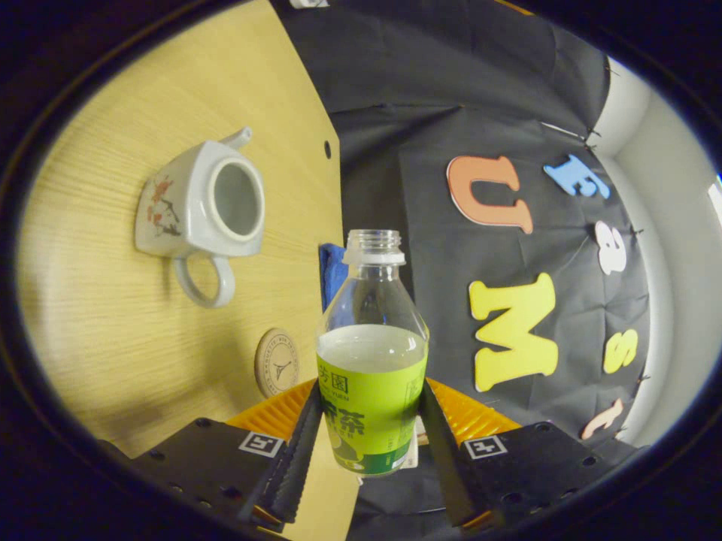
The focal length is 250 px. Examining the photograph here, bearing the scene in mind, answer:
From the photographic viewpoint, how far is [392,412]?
104 millimetres

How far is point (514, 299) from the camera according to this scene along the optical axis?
2.021ft

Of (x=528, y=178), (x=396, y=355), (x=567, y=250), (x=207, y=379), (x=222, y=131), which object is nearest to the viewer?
(x=396, y=355)

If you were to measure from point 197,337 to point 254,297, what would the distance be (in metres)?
0.094

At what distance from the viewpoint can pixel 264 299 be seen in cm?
25.6

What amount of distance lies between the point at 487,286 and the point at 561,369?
45.1 cm

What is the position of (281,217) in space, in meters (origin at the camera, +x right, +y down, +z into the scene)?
(-0.116, -0.087, 0.330)

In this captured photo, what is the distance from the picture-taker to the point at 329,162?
646 millimetres

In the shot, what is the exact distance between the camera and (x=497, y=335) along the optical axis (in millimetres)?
590

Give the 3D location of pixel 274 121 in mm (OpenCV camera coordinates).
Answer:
(-154, -293, 322)

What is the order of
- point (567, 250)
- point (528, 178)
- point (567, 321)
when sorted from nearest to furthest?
point (567, 321) → point (567, 250) → point (528, 178)

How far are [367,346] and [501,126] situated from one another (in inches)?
49.82

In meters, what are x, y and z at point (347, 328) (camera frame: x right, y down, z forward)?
(-0.007, 0.032, 0.113)

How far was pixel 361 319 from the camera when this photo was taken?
113mm

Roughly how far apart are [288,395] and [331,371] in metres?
0.034

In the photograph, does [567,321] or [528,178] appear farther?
[528,178]

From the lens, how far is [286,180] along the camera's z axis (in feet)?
1.176

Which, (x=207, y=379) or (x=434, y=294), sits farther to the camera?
(x=434, y=294)

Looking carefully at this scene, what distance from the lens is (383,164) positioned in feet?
2.509

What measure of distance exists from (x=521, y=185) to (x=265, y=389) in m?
1.015

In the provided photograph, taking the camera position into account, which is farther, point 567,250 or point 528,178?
point 528,178

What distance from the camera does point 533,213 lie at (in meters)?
0.691

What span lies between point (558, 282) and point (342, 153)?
3.046 feet
